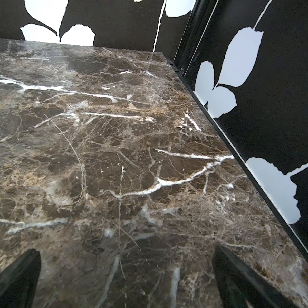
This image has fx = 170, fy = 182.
(1) What's the z-distance of the point at [83, 207] from the camera, in centimetres? Answer in JSON.
Solution: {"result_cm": 15.8}
(2) i need the depth for the point at [96, 11]
In centimetres, please. Answer in JSON.
Solution: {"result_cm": 33.1}
(3) Along the optical axis, what's the offset from the point at [99, 242] to the point at [5, 116], in centimetres? Answer in JSON.
Solution: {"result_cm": 3.9}
(4) Can you tell how far the point at [82, 252] is from the camera, in centimetres? Answer in JSON.
Solution: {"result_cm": 13.7}
(5) How far are the point at [99, 242] and the point at [96, 11] from each other, in centimetres? Answer in JSON.
Solution: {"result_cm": 38.9}
(6) Give me the depth of the point at [293, 229]. In centimetres, please. Answer in JSON.
Solution: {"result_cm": 28.3}
(7) What's the distance to the point at [306, 183] from the camera position, in centimetres? Answer in JSON.
Solution: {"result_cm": 27.0}
(8) how far away is the point at [82, 252] from the point at [306, 183]
In centimetres, please. Answer in JSON.
Solution: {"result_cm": 29.5}
